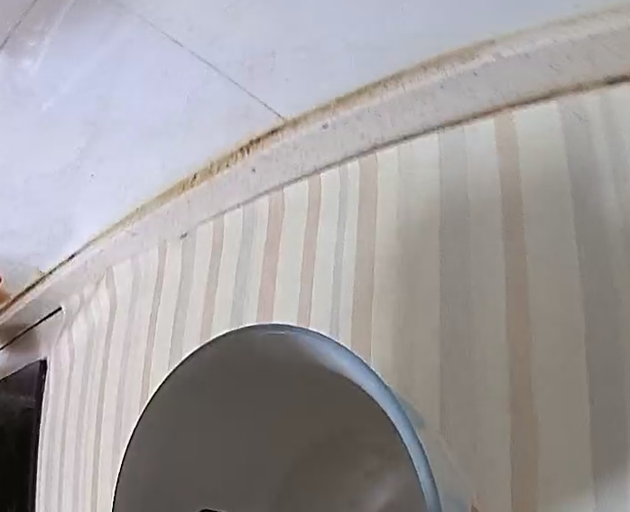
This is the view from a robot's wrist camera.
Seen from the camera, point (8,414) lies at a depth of 25 inches.
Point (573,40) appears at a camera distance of 10 inches.
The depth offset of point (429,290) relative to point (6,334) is -17 inches.
